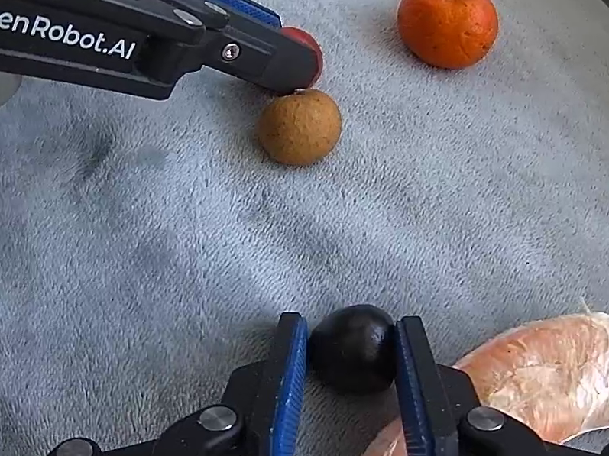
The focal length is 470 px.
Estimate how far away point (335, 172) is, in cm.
15.6
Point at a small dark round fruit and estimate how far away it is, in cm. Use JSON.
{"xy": [353, 349], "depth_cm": 11.5}
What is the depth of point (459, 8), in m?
0.166
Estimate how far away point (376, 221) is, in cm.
15.0
